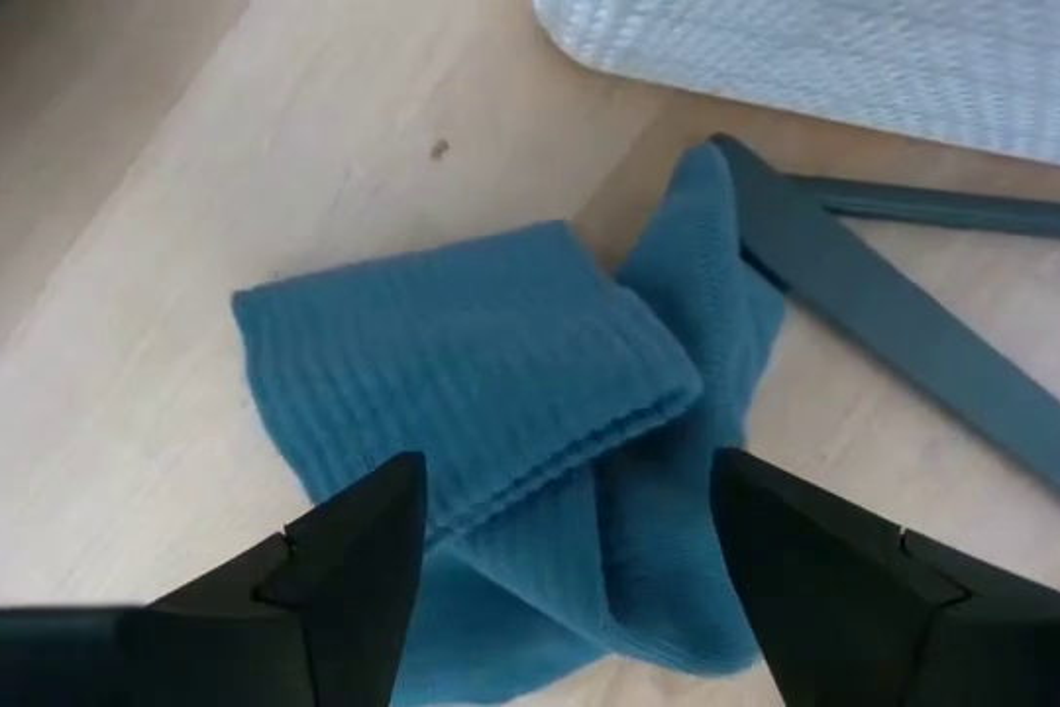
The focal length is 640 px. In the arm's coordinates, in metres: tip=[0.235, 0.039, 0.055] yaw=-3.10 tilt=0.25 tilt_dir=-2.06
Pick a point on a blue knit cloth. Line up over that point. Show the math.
Blue knit cloth: pixel (472, 352)
Going straight down, the gripper lands at: (554, 456)
Offset right in the picture ≈ -0.014 m
Offset up in the picture ≈ 0.019 m
Picture right, in the arm's axes = (cos(yaw), sin(yaw)) = (cos(-3.10), sin(-3.10)) = (-0.999, -0.042)
Picture up, in the arm's axes = (-sin(yaw), cos(yaw)) = (0.042, -0.999)
Move = offset right × picture right + offset up × picture up = -0.014 × (-0.999, -0.042) + 0.019 × (0.042, -0.999) = (0.015, -0.018) m
Target = tip + move = (0.235, 0.039) + (0.015, -0.018) = (0.250, 0.021) m
Length of the move = √(0.015² + (-0.018)²) = 0.023 m
Already lined up (within 0.02 m)? 0.023 ≥ 0.02, so no
